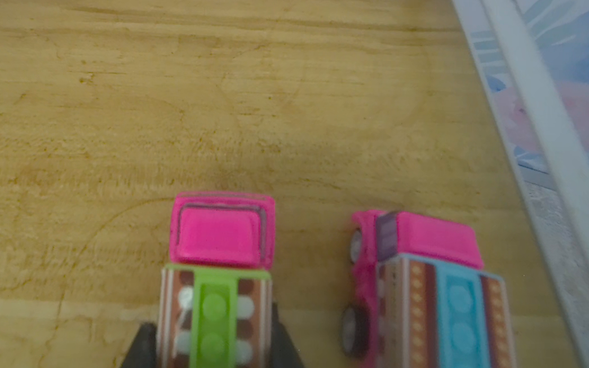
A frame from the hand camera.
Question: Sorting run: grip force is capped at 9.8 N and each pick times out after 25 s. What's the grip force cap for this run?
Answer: The grip force is capped at 9.8 N.

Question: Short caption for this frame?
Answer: Two toy vehicles on wood

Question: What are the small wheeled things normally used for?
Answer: Children's play

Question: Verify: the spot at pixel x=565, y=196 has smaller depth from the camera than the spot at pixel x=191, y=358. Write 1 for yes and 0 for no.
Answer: 0

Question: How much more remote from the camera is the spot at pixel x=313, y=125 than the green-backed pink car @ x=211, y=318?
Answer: Roughly 2.6 inches farther from the camera.

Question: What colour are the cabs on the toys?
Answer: The cabs are bright pink.

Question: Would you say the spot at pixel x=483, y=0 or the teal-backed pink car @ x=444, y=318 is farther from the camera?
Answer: Looks like the spot at pixel x=483, y=0.

